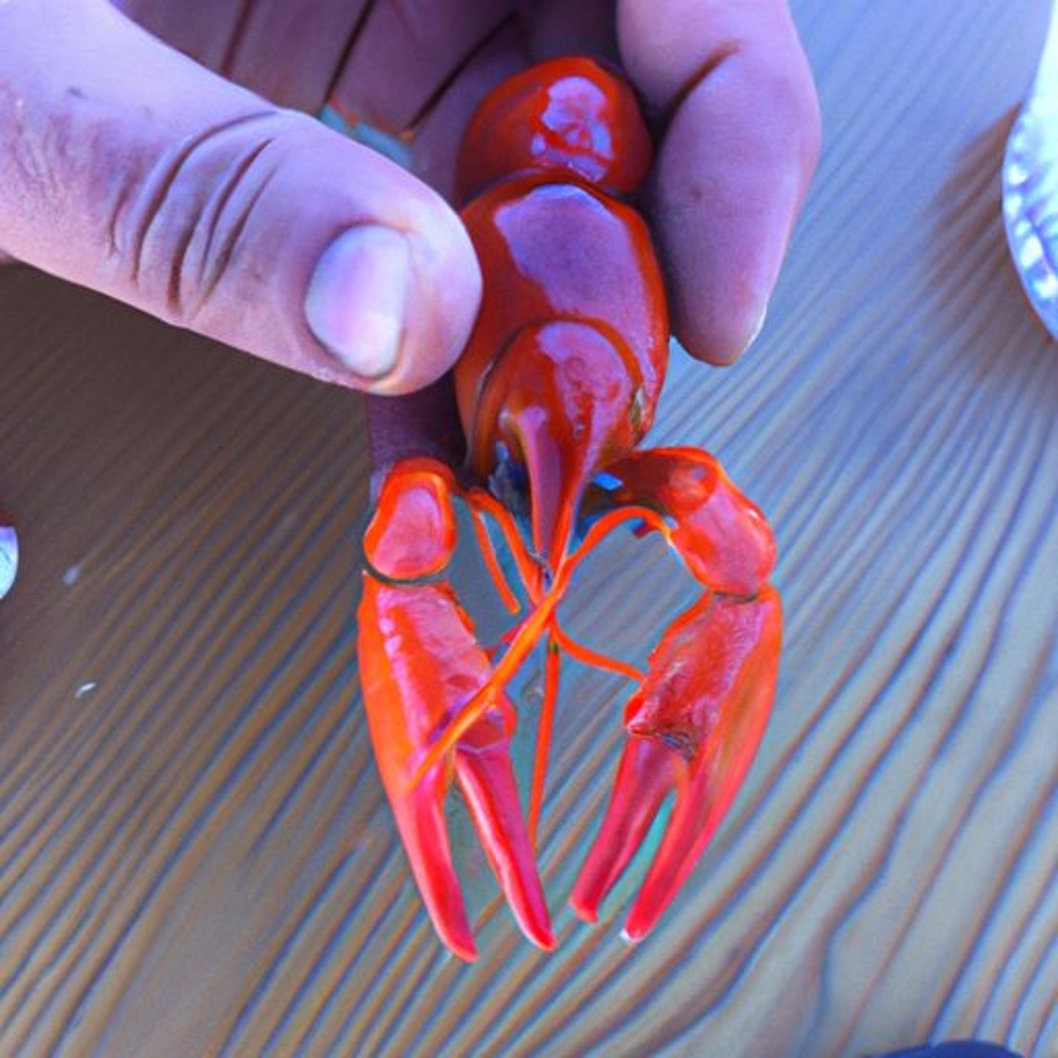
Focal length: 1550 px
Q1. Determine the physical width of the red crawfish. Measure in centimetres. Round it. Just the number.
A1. 4

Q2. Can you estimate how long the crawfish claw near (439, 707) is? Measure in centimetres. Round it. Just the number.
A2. 5

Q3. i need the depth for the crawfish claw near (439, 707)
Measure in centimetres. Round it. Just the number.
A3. 16

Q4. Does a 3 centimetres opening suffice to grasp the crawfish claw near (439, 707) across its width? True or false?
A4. true

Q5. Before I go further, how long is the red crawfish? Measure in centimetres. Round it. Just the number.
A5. 10

